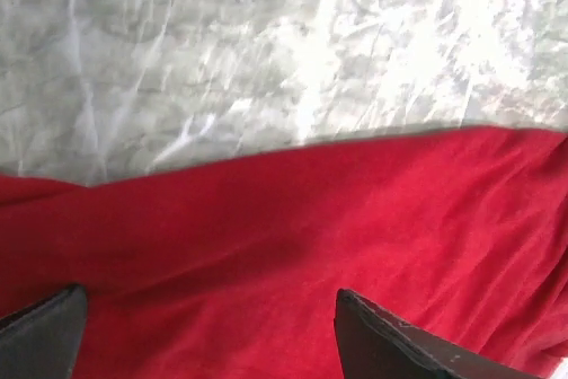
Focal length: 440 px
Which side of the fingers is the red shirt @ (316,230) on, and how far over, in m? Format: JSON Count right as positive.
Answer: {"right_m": 0.046}
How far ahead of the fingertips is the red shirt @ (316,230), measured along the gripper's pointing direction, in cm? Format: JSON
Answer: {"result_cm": 4.9}
